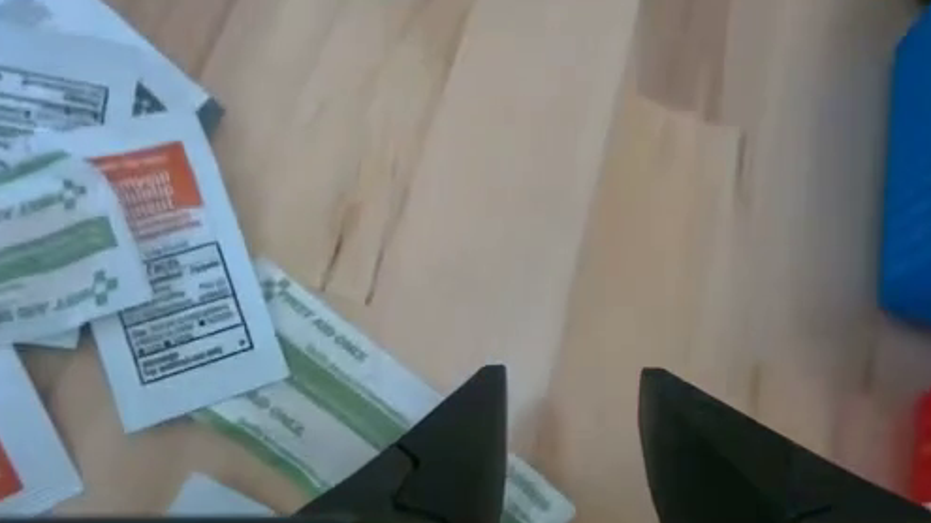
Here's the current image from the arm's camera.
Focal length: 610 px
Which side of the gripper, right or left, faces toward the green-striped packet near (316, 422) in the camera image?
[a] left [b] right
[a]
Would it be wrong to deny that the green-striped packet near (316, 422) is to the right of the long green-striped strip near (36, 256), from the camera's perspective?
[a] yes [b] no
[a]
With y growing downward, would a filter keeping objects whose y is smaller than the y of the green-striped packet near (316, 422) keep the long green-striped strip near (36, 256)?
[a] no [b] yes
[b]
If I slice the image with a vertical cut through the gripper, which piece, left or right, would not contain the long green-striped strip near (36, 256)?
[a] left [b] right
[b]
